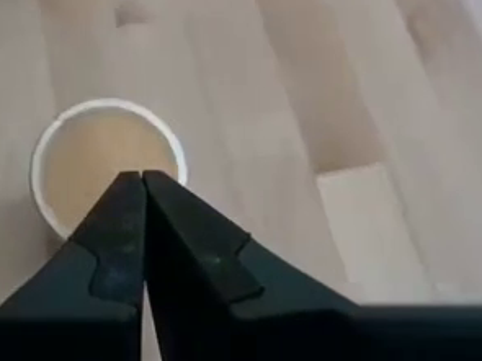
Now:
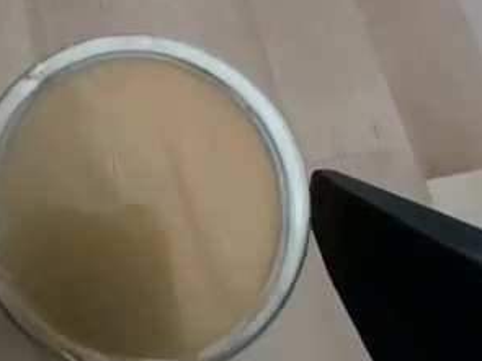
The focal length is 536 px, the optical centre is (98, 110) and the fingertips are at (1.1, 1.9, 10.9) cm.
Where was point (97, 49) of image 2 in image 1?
[94, 109]
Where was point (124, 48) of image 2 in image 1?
[108, 108]
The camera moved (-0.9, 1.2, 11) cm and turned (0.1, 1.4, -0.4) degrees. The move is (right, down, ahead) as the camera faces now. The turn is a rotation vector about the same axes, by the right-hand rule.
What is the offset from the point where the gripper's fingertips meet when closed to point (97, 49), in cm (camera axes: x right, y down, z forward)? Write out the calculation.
Match in image 1: (94, 109)
Lens distortion: small
Without the rotation = (94, 109) rotated by (-0.1, -1.4, 0.4) degrees = (81, 110)
Shift in y = 110 - 49 = 61 px
Pixels from centre = 110 - 110 = 0 px
Depth = (focal length · move down - pixels from centre · move ahead) / shift = (536 · 1.2 - 0 · 11) / 61 = (643.2 - 0) / 61 = 643.2 / 61 = 10.5 cm
Right of the camera = (x - centre x) · depth / focal length = (97 - 98) · 10.5 / 536 = 0.0 cm
Down from the camera = (y - centre y) · depth / focal length = (49 - 110) · 10.5 / 536 = -1.2 cm
Offset = (right, down, depth) - fingertips = (0.0, -1.2, 10.5) - (1.1, 1.9, 10.9) = (-1.1, -3.1, -0.4) cm
Between the fingers? no
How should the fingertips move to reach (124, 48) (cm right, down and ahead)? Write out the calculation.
Match in image 1: (108, 108)
Lens distortion: small
Without the rotation = (108, 108) rotated by (-0.1, -1.4, 0.4) degrees = (95, 109)
Shift in y = 109 - 48 = 61 px
Pixels from centre = 109 - 110 = -1 px
Depth = (focal length · move down - pixels from centre · move ahead) / shift = (536 · 1.2 - (-1) · 11) / 61 = (643.2 - (-11)) / 61 = 654.2 / 61 = 10.7 cm
Right of the camera = (x - centre x) · depth / focal length = (124 - 98) · 10.7 / 536 = 0.5 cm
Down from the camera = (y - centre y) · depth / focal length = (48 - 110) · 10.7 / 536 = -1.2 cm
Offset = (right, down, depth) - fingertips = (0.5, -1.2, 10.7) - (1.1, 1.9, 10.9) = (-0.6, -3.1, -0.2) cm
Between the fingers? no
